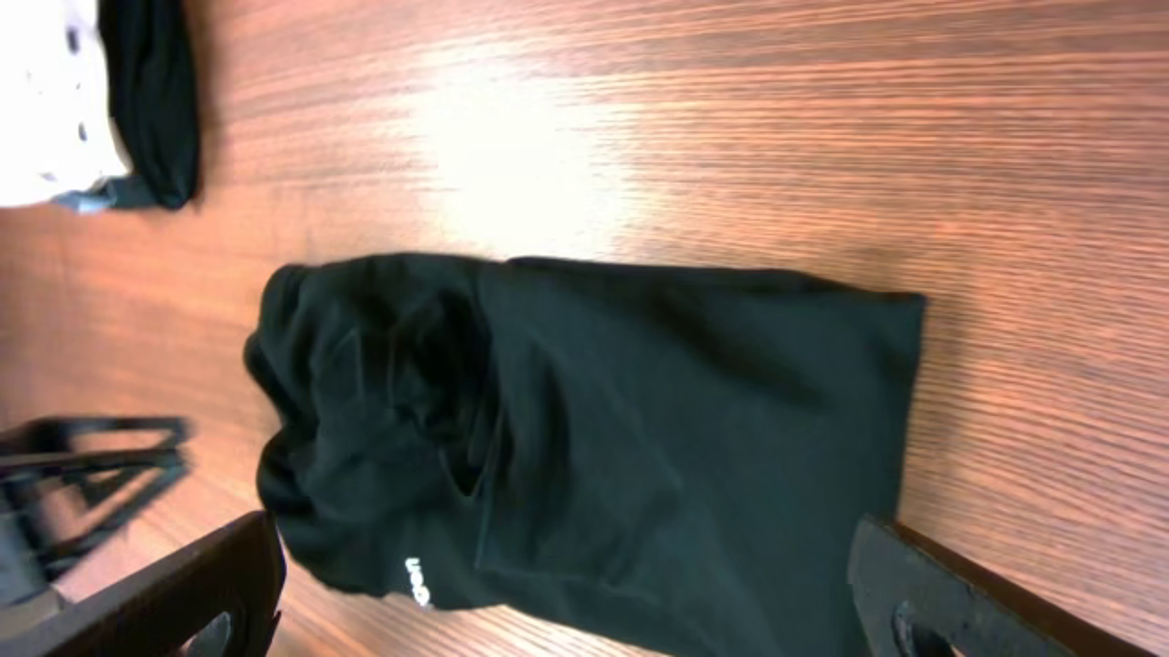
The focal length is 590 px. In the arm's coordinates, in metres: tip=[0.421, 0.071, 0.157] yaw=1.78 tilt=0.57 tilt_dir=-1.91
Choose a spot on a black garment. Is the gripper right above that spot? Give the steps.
Black garment: pixel (603, 435)
Going straight down, the gripper lands at: (774, 368)
Offset right in the image ≈ -0.070 m
Offset up in the image ≈ -0.036 m
Image right, in the arm's axes = (cos(yaw), sin(yaw)) = (cos(1.78), sin(1.78)) = (-0.208, 0.978)
Image up, in the arm's axes = (-sin(yaw), cos(yaw)) = (-0.978, -0.208)
Move = offset right × image right + offset up × image up = -0.070 × (-0.208, 0.978) + (-0.036) × (-0.978, -0.208) = (0.050, -0.061) m
Target = tip + move = (0.421, 0.071) + (0.050, -0.061) = (0.471, 0.010) m
Length of the move = √(0.050² + (-0.061)²) = 0.079 m
Lined up (within 0.02 m)? 0.079 ≥ 0.02, so no
